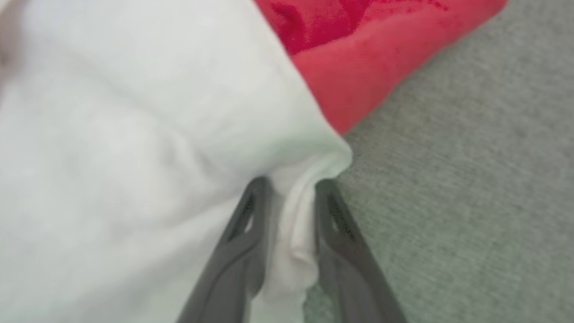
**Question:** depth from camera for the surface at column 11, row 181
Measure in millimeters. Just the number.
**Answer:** 100

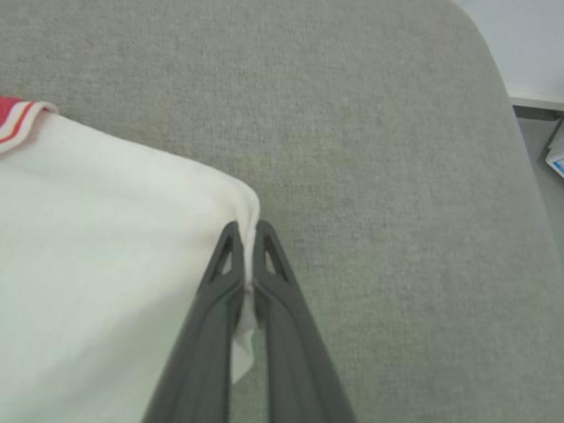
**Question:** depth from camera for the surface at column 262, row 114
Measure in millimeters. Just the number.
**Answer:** 172

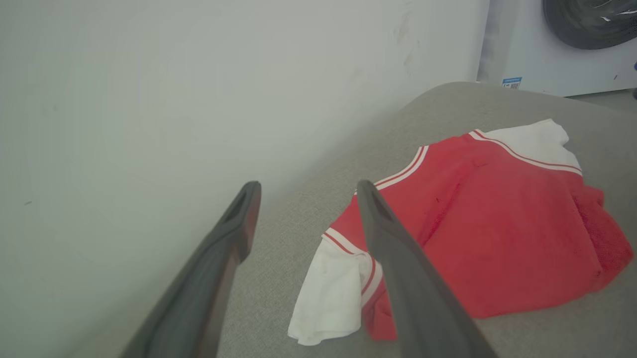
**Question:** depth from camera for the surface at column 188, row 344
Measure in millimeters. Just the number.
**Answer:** 51

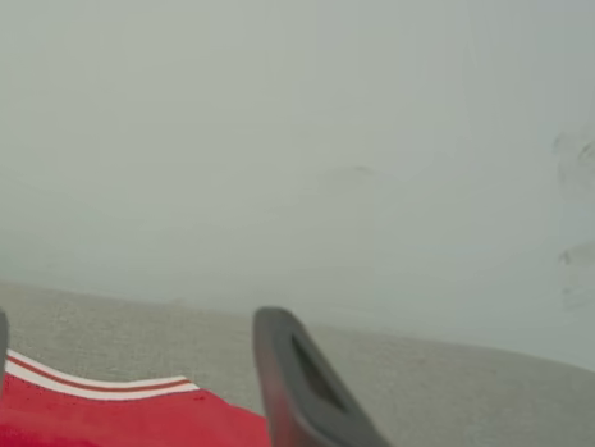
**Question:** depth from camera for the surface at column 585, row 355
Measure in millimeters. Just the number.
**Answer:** 678

